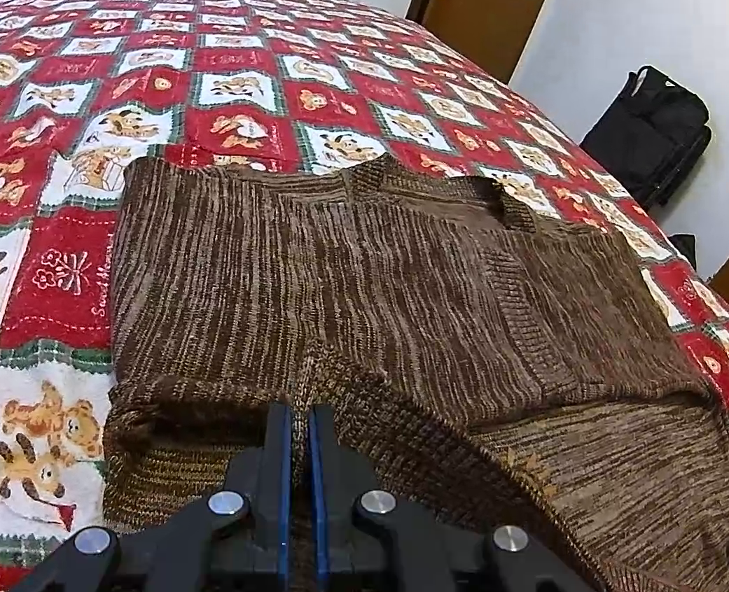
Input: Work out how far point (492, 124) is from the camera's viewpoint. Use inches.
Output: About 22.4 in.
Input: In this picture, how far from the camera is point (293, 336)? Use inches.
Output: About 7.3 in.
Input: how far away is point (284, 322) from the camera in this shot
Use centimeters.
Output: About 18.8 cm.
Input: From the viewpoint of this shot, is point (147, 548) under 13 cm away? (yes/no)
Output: Yes.
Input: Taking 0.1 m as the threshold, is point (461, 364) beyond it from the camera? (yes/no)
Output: Yes.
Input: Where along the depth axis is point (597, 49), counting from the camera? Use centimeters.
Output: About 196.9 cm.
